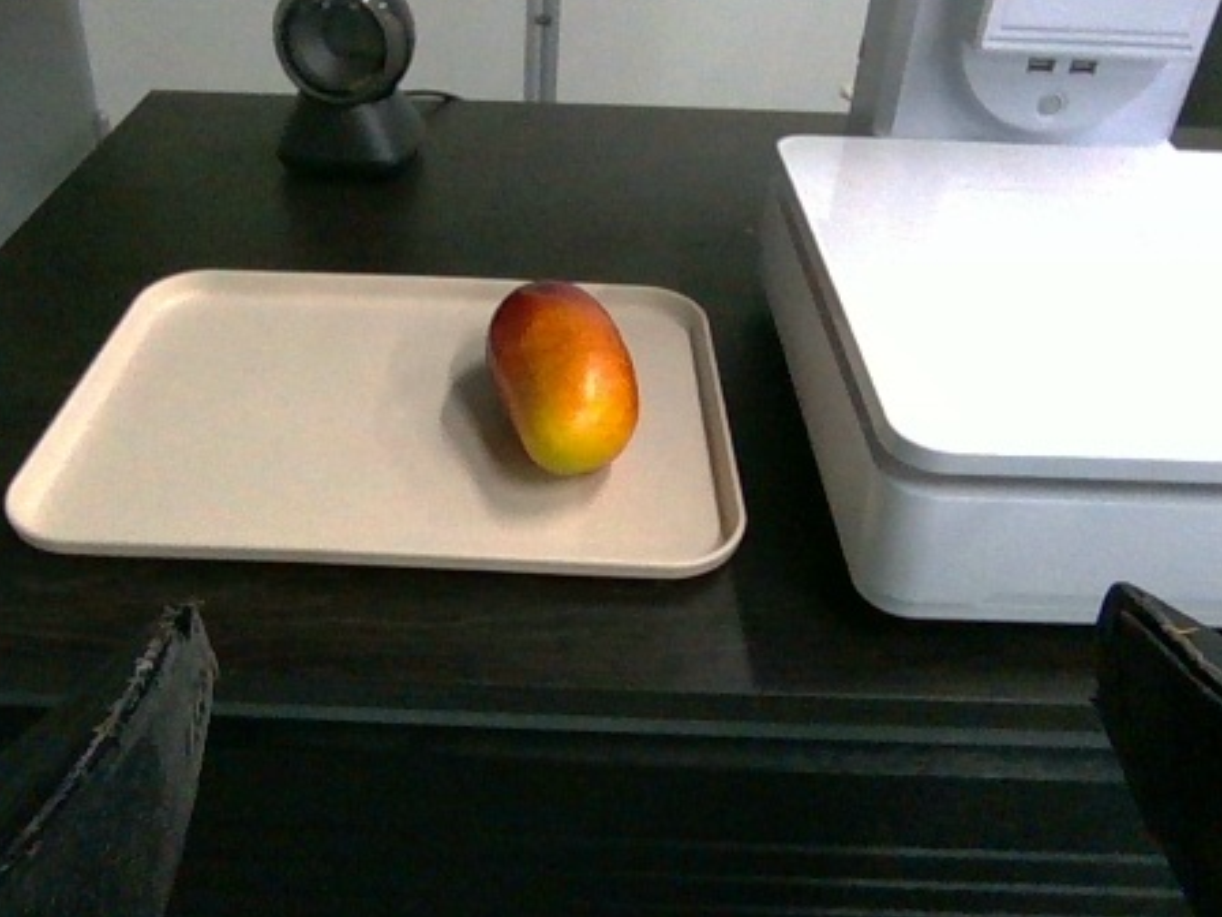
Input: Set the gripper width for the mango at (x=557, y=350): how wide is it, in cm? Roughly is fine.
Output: 6
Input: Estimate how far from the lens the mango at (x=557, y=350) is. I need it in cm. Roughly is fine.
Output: 47
